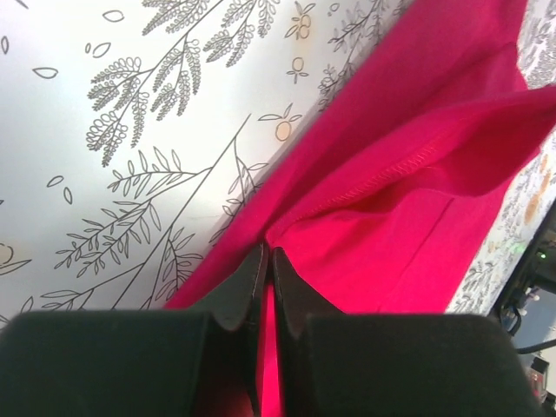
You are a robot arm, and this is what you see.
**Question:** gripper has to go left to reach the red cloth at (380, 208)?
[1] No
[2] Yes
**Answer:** 1

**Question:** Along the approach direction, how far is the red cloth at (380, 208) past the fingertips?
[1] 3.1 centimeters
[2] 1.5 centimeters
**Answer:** 1

